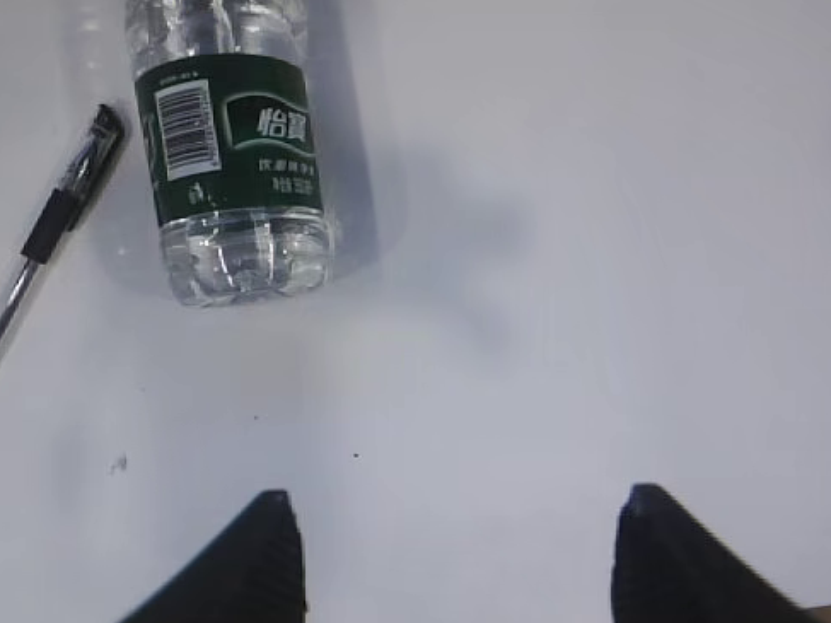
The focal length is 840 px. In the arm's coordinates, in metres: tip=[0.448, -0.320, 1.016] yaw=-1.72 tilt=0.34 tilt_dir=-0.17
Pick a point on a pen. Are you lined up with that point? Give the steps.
Pen: at (89, 164)
Spot straight below the gripper: (439, 351)
Error right in the image ~ -0.140 m
Error up in the image ~ 0.076 m
Image right, in the arm's axes = (cos(yaw), sin(yaw)) = (cos(-1.72), sin(-1.72)) = (-0.149, -0.989)
Image up, in the arm's axes = (-sin(yaw), cos(yaw)) = (0.989, -0.149)
Move = error right * image right + error up * image up = -0.140 * (-0.149, -0.989) + 0.076 * (0.989, -0.149) = (0.096, 0.127) m
New position = tip + move = (0.448, -0.320) + (0.096, 0.127) = (0.544, -0.193) m
Distance to move = sqrt(0.096**2 + 0.127**2) = 0.159 m
Lined up (within 0.02 m)? 0.159 >= 0.02, so no
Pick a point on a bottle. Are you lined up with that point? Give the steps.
Bottle: at (214, 26)
Spot straight below the gripper: (439, 351)
Error right in the image ~ -0.077 m
Error up in the image ~ 0.118 m
Image right, in the arm's axes = (cos(yaw), sin(yaw)) = (cos(-1.72), sin(-1.72)) = (-0.149, -0.989)
Image up, in the arm's axes = (-sin(yaw), cos(yaw)) = (0.989, -0.149)
Move = error right * image right + error up * image up = -0.077 * (-0.149, -0.989) + 0.118 * (0.989, -0.149) = (0.128, 0.059) m
New position = tip + move = (0.448, -0.320) + (0.128, 0.059) = (0.576, -0.261) m
Distance to move = sqrt(0.128**2 + 0.059**2) = 0.141 m
Lined up (within 0.02 m)? 0.141 >= 0.02, so no
